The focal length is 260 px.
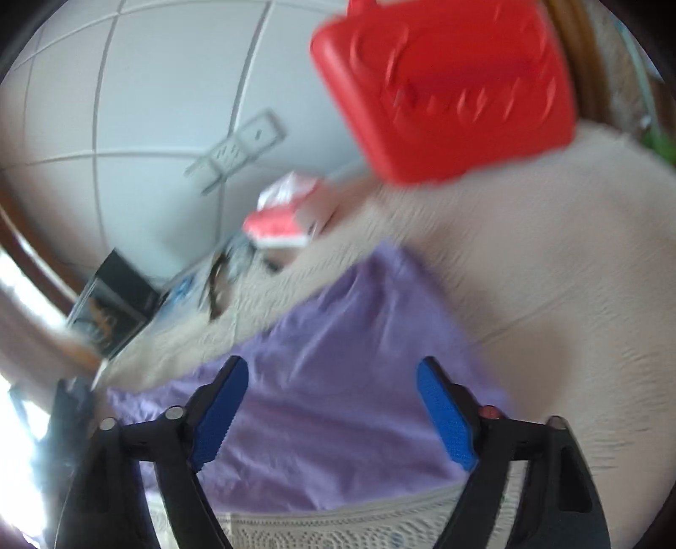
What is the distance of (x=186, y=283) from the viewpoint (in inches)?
18.54

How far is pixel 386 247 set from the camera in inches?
10.18

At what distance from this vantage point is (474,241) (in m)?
0.209

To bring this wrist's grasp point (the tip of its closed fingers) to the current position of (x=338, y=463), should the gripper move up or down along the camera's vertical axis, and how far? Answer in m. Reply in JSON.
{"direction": "down", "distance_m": 0.082}

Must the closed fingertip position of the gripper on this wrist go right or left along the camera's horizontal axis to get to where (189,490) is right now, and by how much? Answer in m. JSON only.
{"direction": "left", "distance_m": 0.036}

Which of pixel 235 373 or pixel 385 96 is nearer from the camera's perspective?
pixel 235 373

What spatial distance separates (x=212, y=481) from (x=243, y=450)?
5.3 centimetres

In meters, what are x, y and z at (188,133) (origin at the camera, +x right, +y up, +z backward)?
(-0.343, 0.370, -0.469)

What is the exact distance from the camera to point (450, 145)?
227mm

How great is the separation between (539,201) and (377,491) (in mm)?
291

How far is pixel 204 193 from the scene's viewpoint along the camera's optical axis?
22.73 inches

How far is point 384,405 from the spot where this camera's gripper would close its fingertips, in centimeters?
6.1

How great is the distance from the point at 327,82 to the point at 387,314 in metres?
0.260

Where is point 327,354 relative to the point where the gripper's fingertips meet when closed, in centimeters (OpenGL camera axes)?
(-0.5, -1.6, -7.6)

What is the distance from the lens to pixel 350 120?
258 millimetres

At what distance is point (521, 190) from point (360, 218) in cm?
19.9

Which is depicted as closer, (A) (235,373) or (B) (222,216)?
(A) (235,373)

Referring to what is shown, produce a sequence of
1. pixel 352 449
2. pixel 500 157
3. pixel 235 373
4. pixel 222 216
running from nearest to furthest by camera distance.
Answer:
pixel 235 373 < pixel 352 449 < pixel 500 157 < pixel 222 216

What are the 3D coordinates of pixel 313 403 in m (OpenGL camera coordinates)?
(-0.015, -0.089, -0.188)

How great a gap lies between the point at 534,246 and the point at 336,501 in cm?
24.8

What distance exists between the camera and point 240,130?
19.32 inches

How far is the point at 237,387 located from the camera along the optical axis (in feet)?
0.332

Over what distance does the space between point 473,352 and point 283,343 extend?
0.547 feet

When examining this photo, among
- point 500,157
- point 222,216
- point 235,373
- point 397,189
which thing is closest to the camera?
point 235,373

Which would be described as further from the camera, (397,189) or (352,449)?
(397,189)

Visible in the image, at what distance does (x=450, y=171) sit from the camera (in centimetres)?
25.5

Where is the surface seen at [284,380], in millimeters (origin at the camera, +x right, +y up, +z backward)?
(-42, -80, -216)
